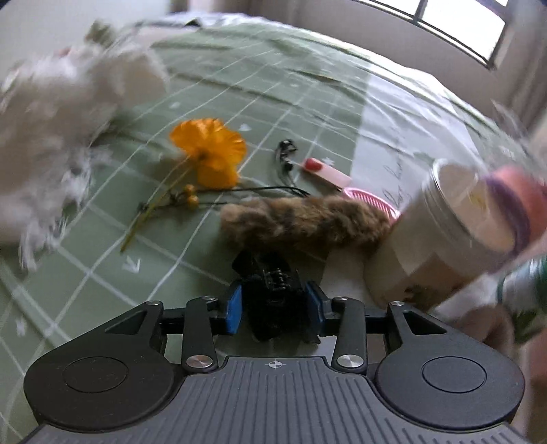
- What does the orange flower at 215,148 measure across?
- 4.6 cm
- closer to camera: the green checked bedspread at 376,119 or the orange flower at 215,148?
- The orange flower
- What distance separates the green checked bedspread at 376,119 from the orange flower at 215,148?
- 30.3 cm
